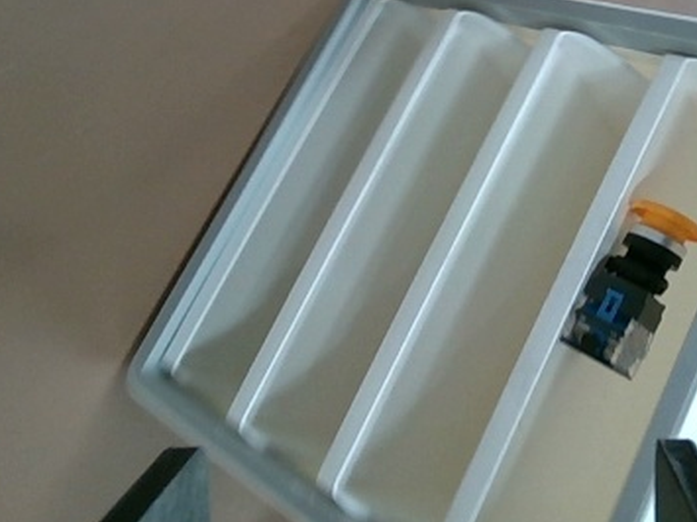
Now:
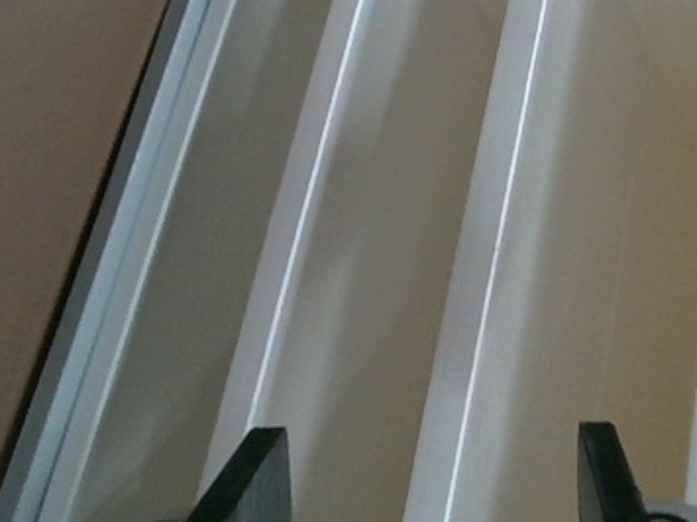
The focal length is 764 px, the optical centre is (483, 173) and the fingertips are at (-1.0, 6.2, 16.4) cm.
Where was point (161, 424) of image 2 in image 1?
[259, 291]
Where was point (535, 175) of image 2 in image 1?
[503, 198]
